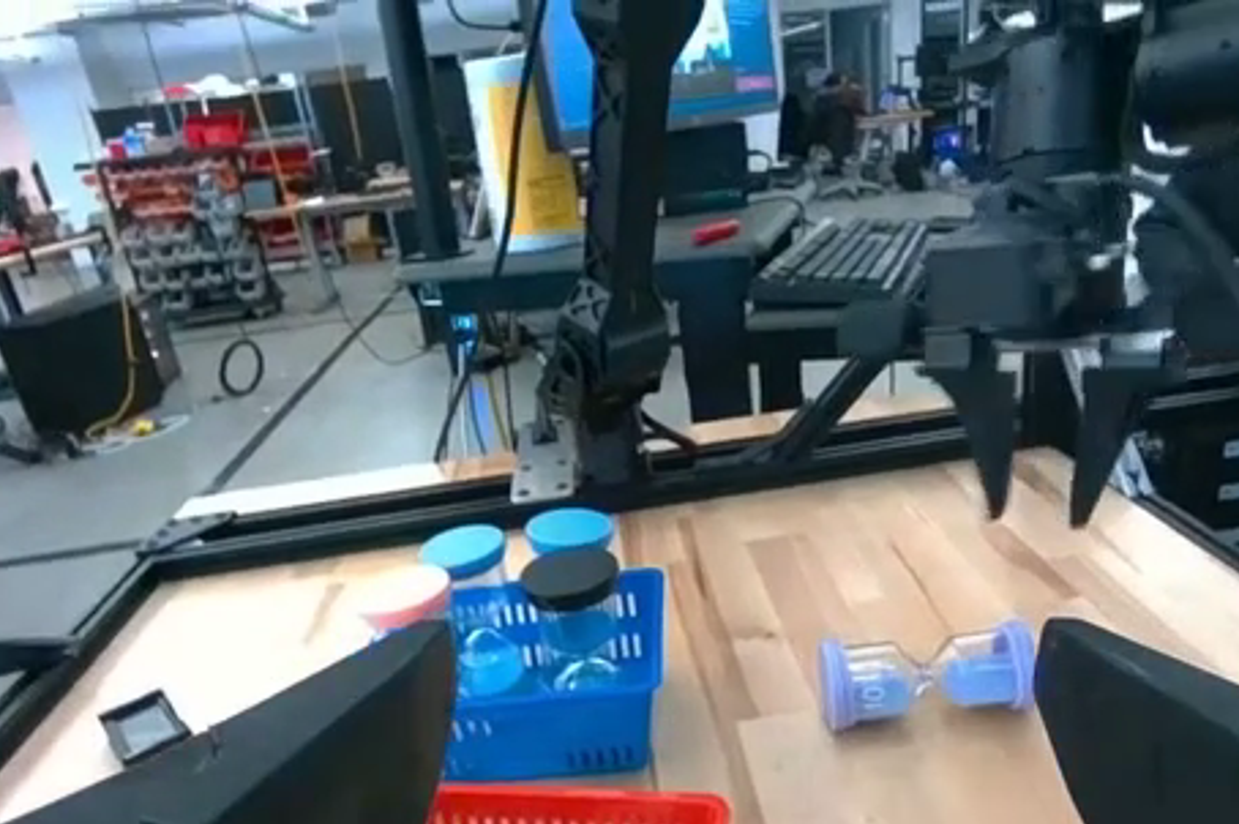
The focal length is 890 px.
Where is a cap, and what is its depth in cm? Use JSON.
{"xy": [465, 549], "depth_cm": 44.5}
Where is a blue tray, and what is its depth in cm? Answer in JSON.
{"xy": [533, 735], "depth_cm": 41.2}
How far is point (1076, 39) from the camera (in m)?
0.35
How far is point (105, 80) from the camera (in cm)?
449.7
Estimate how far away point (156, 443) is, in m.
3.79
